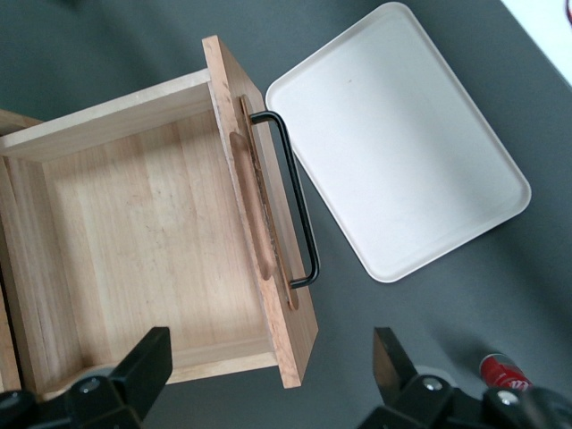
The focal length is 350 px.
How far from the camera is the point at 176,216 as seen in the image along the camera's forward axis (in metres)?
0.403

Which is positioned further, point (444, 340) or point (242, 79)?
point (444, 340)

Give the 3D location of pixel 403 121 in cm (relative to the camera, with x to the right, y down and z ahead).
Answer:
(18.1, -14.8, 54.7)

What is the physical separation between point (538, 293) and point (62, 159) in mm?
691

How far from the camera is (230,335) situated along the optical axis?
38.8 cm

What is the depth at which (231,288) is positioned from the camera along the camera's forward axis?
389mm

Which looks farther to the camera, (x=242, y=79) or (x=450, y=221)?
(x=450, y=221)

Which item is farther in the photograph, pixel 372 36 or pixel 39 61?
pixel 39 61

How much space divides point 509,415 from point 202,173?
1.189 feet

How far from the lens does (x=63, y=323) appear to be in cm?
41.1

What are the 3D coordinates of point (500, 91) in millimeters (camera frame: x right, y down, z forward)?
(320, -188, 519)

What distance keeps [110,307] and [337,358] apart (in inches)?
14.27

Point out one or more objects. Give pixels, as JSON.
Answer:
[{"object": "handle", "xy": [298, 206]}]

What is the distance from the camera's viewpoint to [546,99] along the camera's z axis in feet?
1.664

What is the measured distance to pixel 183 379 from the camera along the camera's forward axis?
0.339 m

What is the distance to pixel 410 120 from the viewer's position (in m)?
0.545

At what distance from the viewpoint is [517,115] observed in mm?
515

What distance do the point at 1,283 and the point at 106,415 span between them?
388mm
